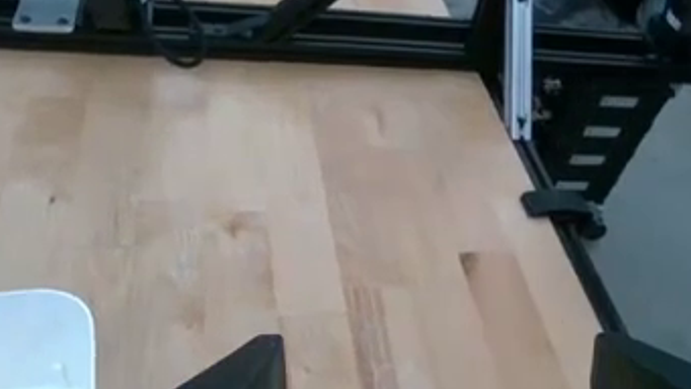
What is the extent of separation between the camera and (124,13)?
1.992 ft

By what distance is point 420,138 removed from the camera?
0.596m

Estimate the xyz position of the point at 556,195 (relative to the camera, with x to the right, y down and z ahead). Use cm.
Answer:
(18.1, 0.1, 55.5)

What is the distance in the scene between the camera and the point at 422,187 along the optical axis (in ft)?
1.796

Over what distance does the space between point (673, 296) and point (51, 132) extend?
5.310ft

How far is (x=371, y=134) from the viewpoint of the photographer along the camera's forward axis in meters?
0.590

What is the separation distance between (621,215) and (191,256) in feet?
5.538

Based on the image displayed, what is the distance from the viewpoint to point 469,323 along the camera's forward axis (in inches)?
17.73

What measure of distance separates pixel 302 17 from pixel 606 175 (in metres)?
0.430

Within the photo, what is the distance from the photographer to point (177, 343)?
406mm

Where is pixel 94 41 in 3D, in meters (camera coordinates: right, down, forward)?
(-0.225, -0.136, 0.608)

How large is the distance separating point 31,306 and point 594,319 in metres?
0.370

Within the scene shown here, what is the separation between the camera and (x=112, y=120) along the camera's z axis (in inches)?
21.72

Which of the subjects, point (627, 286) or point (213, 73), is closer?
point (213, 73)

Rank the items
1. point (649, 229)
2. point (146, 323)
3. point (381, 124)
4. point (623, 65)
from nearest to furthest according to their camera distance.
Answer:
point (146, 323)
point (381, 124)
point (623, 65)
point (649, 229)

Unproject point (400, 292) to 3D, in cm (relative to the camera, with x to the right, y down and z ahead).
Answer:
(3.9, 7.0, 46.2)

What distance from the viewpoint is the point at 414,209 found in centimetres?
52.7

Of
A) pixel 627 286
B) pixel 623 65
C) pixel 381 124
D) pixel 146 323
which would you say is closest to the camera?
pixel 146 323

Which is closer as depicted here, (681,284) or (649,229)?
(681,284)

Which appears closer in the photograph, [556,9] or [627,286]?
[556,9]

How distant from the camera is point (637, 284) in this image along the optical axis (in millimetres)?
1687

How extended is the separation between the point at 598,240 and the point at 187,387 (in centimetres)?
185.2

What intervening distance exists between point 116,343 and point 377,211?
21.8cm
